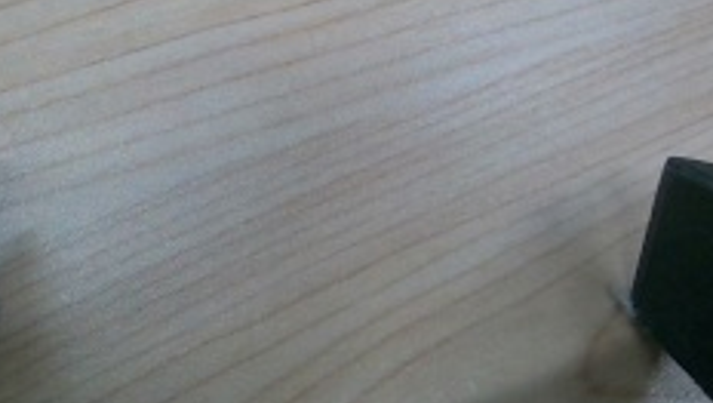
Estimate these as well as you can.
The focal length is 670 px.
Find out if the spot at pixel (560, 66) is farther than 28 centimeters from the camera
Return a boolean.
False
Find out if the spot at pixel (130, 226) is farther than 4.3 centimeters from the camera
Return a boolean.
True
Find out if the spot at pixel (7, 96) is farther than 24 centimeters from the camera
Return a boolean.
False
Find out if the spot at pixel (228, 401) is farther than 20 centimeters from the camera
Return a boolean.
False
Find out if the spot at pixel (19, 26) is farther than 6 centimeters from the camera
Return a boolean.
True
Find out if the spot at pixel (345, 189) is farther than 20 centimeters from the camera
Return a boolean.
False
